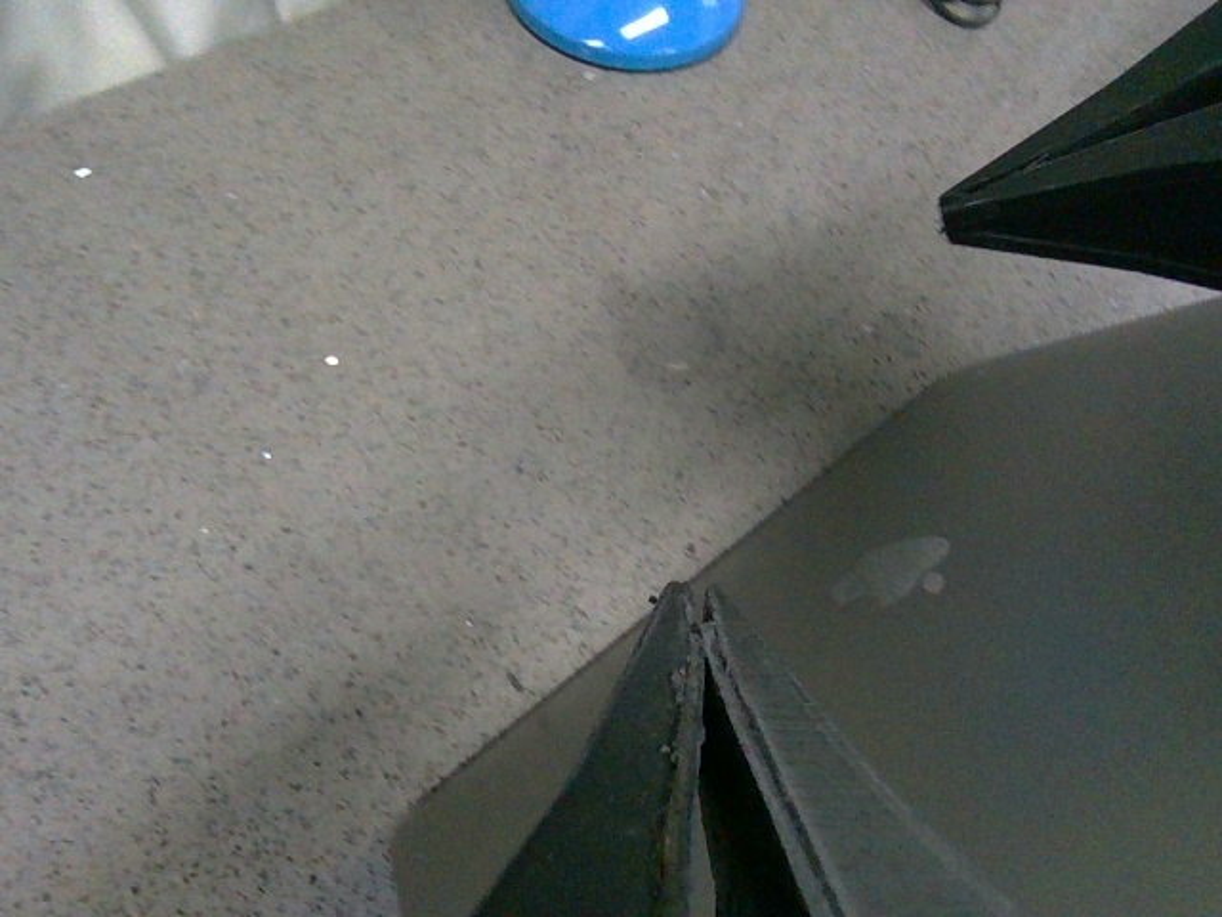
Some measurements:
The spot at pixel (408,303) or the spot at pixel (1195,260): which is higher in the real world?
spot at pixel (1195,260)
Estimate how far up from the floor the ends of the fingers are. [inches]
7.4
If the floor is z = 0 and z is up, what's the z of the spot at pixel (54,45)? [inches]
0.9
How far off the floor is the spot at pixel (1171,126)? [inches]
8.0
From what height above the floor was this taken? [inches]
11.3
